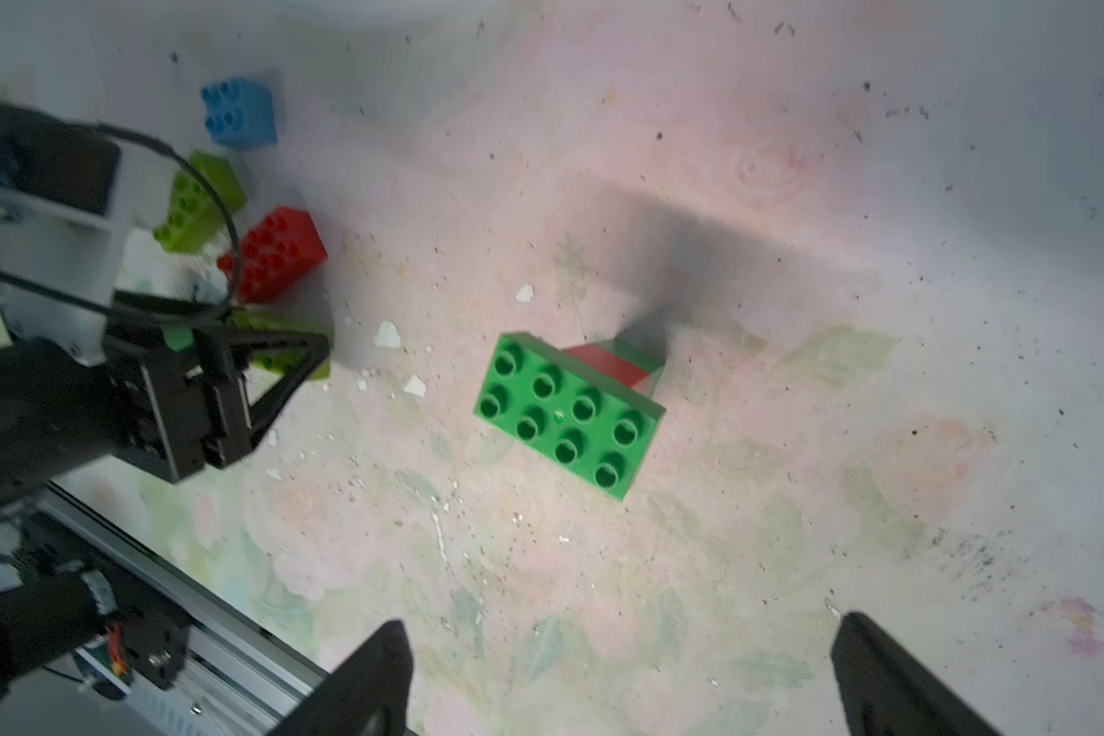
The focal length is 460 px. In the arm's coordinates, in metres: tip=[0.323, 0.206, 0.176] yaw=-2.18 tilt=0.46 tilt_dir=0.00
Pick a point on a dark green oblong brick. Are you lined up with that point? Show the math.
Dark green oblong brick: at (566, 413)
Where the gripper would land: (697, 442)
Error right in the image ≈ -0.036 m
Error up in the image ≈ 0.030 m
Image right, in the arm's axes = (cos(yaw), sin(yaw)) = (cos(-2.18), sin(-2.18)) = (-0.572, -0.820)
Image up, in the arm's axes = (-sin(yaw), cos(yaw)) = (0.820, -0.572)
Move = error right × image right + error up × image up = -0.036 × (-0.572, -0.820) + 0.030 × (0.820, -0.572) = (0.045, 0.012) m
New position = tip + move = (0.323, 0.206) + (0.045, 0.012) = (0.368, 0.218) m
Distance to move = √(0.045² + 0.012²) = 0.047 m
Lined up (within 0.02 m)? 0.047 ≥ 0.02, so no
